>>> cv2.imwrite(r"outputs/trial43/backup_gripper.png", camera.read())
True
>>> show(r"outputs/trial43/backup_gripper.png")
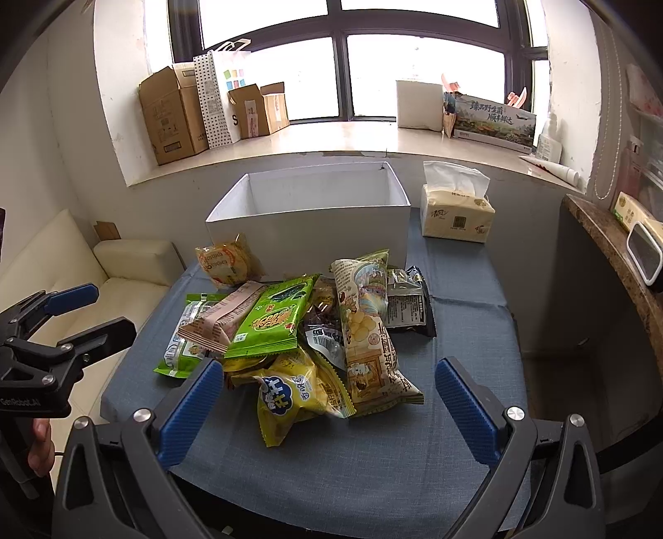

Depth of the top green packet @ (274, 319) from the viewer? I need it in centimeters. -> 25.1 cm, roughly.
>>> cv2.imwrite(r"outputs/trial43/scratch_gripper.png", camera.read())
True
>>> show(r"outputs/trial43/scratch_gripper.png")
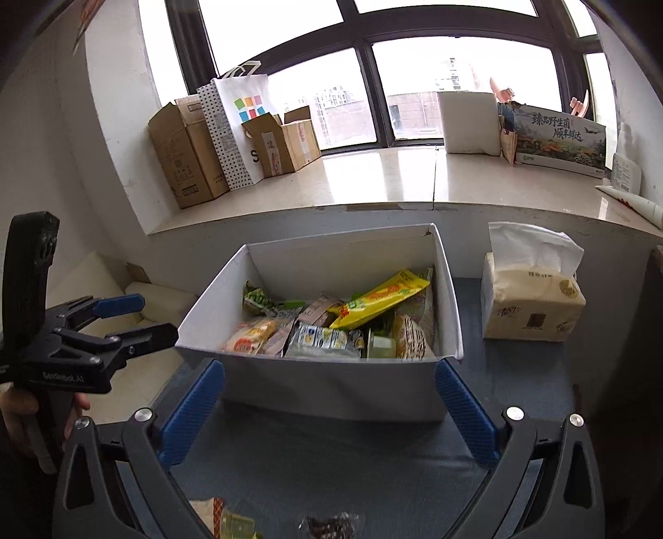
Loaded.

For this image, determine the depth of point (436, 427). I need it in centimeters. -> Estimated at 21.7 cm.
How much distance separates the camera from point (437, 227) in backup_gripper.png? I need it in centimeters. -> Depth: 43.0 cm.
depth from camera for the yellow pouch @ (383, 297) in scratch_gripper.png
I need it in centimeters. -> That's 29.1 cm.
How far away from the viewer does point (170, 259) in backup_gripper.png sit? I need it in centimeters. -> Depth: 82.4 cm.
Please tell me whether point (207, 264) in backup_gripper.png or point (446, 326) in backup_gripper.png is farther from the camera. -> Point (207, 264) in backup_gripper.png is more distant.
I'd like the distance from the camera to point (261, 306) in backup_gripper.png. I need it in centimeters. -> Close to 28.8 cm.
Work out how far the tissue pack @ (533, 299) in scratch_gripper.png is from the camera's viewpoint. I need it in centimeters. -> That's 21.5 cm.
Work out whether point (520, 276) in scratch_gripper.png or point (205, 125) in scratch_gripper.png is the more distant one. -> Point (205, 125) in scratch_gripper.png, by depth.
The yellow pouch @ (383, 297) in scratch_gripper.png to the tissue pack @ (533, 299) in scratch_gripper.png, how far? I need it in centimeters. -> Around 18.0 cm.
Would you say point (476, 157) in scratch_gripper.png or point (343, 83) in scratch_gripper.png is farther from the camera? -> My answer is point (343, 83) in scratch_gripper.png.
